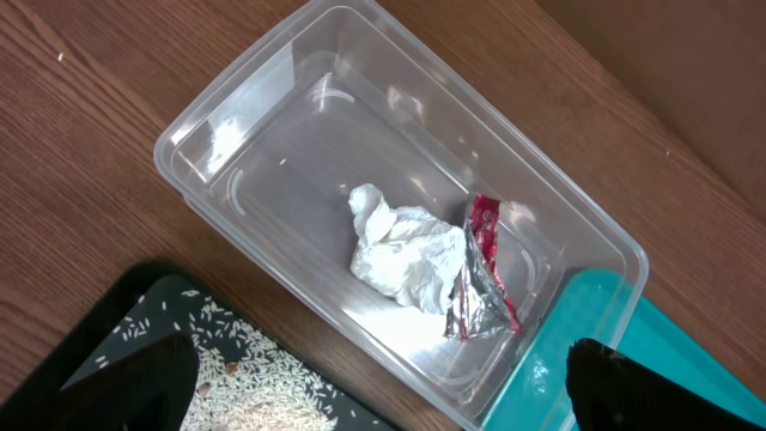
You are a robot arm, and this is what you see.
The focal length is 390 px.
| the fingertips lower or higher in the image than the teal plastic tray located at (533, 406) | higher |
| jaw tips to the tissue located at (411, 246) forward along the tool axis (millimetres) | 202 |
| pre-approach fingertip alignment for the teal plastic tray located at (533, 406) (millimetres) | 139 right, then 244 down |
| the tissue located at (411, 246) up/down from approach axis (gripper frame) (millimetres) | 88 down |
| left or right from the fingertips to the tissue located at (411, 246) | right |
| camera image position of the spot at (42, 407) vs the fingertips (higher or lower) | lower |
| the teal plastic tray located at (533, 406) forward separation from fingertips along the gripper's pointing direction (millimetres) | 174 |
